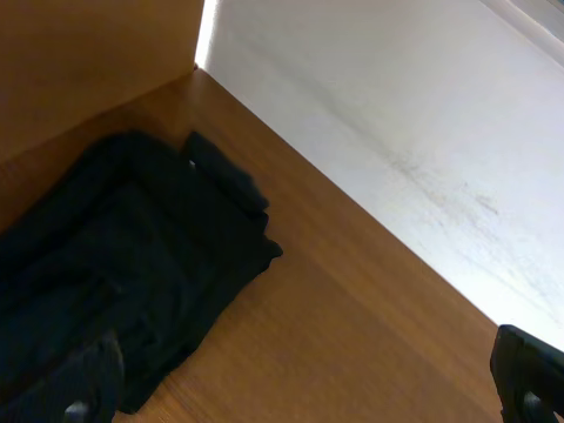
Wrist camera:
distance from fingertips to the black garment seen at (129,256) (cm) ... 38.2
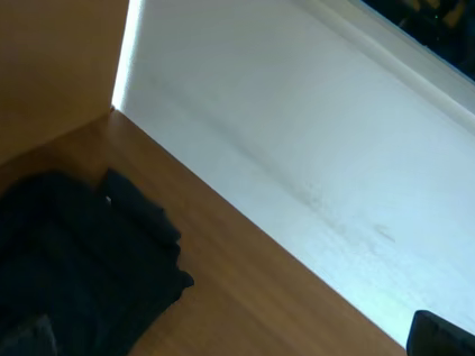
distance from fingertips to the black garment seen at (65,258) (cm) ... 40.9
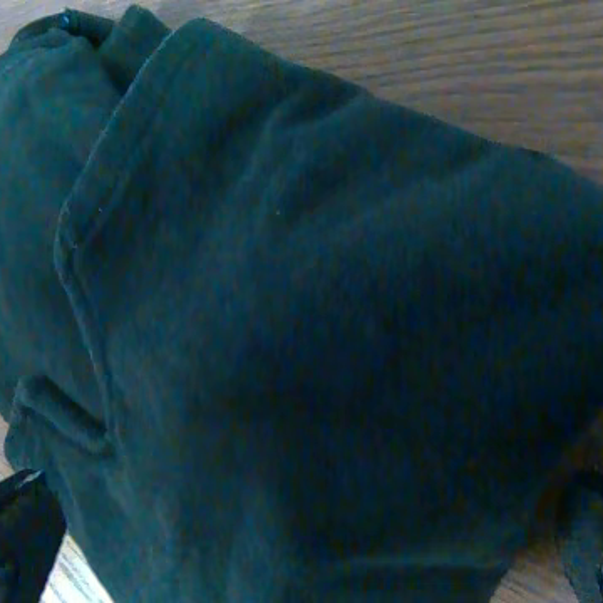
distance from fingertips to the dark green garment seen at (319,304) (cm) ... 3.4
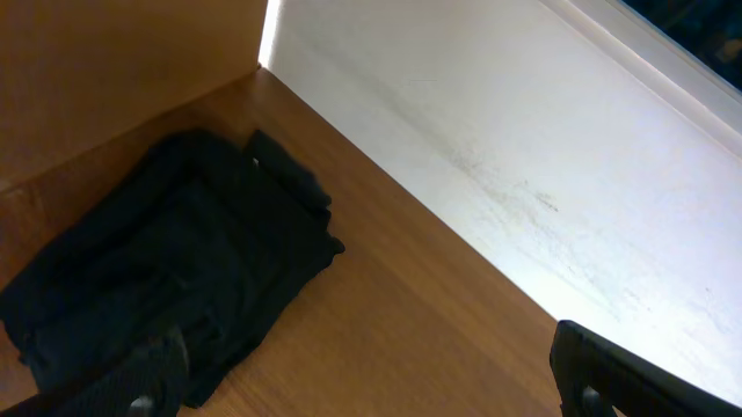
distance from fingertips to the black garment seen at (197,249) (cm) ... 38.4
